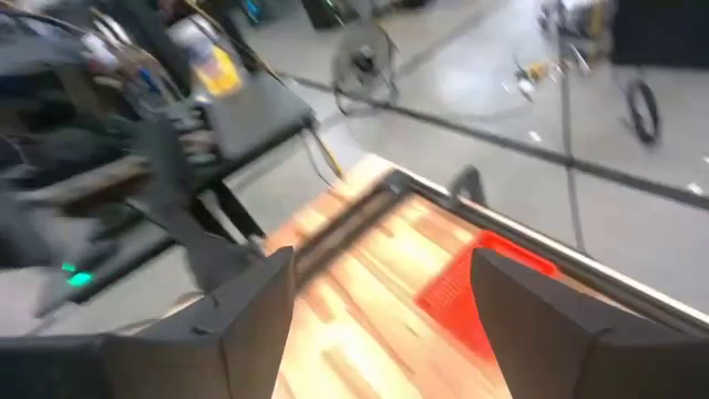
What's farther from the viewpoint: the spot at pixel (257, 156) or the spot at pixel (133, 142)? -> The spot at pixel (257, 156) is the farther one.
Has the spot at pixel (657, 259) got more than 3 m of space between it and the camera? Yes or no? -> no
Is the spot at pixel (315, 82) or the spot at pixel (279, 132) the nearer one? -> The spot at pixel (279, 132), it seems.
2.3 m — is the spot at pixel (702, 181) closer than that to the camera? Yes or no? -> yes
From this vantage point, how far off is the spot at pixel (646, 215) (m)? -> It's roughly 1.41 m from the lens.
